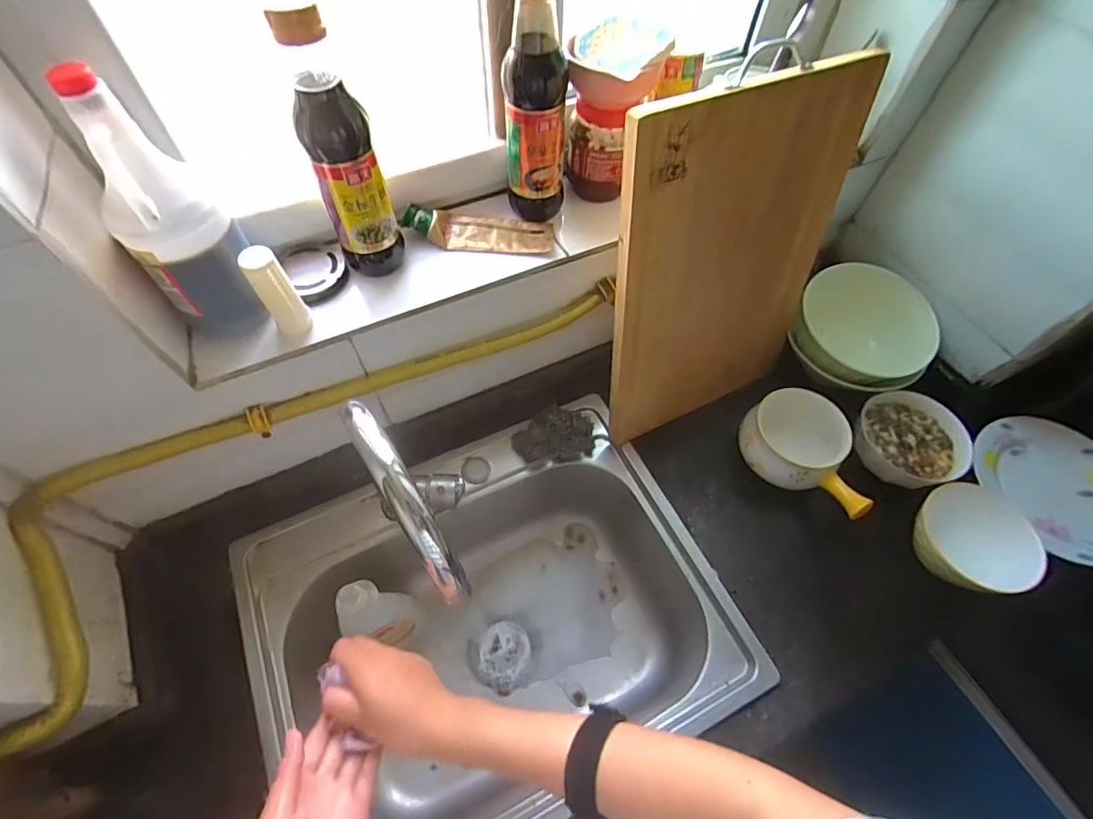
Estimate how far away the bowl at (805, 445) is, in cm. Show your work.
Opposite edges: (738, 442), (872, 500)
Physical size ≈ 20.6 cm
Size in the image = √((872 − 738)² + (500 − 442)²) = 146 px
Focal length ≈ 510 px
Depth = focal length × physical size / size in the image = 510 × 20.6 / 146 = 72.0 cm
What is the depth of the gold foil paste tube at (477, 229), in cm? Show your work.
Opposite edges: (400, 222), (555, 242)
Physical size ≈ 17.8 cm
Size in the image = √((555 − 400)² + (242 − 222)²) = 156 px
Depth = focal length × physical size / size in the image = 510 × 17.8 / 156 = 58.2 cm
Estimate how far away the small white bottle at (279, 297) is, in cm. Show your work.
Opposite edges: (247, 247), (304, 336)
Physical size ≈ 9.8 cm
Size in the image = √((304 − 247)² + (336 − 247)²) = 106 px
Depth = focal length × physical size / size in the image = 510 × 9.8 / 106 = 47.2 cm
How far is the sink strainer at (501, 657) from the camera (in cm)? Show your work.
Opposite edges: (505, 619), (505, 695)
Physical size ≈ 11.4 cm
Size in the image = 695 − 619 = 76 px
Depth = focal length × physical size / size in the image = 510 × 11.4 / 76 = 76.5 cm
